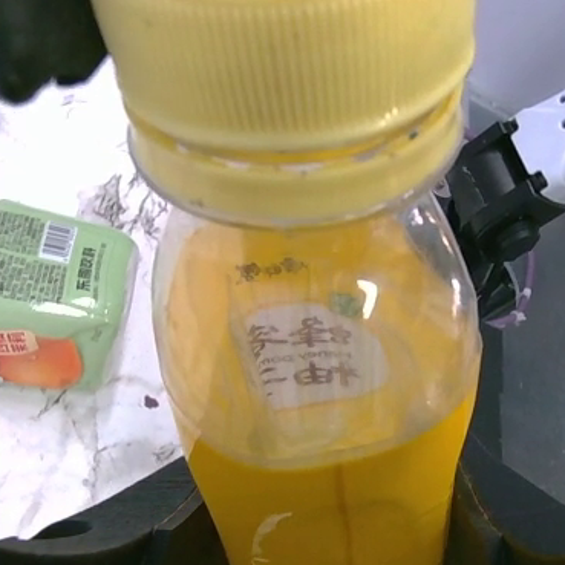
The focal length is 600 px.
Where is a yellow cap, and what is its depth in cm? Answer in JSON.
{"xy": [241, 58], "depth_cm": 4.5}
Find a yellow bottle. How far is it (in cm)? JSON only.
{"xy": [293, 95], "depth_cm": 4.8}
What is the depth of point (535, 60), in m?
0.703
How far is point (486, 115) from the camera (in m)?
0.715
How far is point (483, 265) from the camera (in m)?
0.482
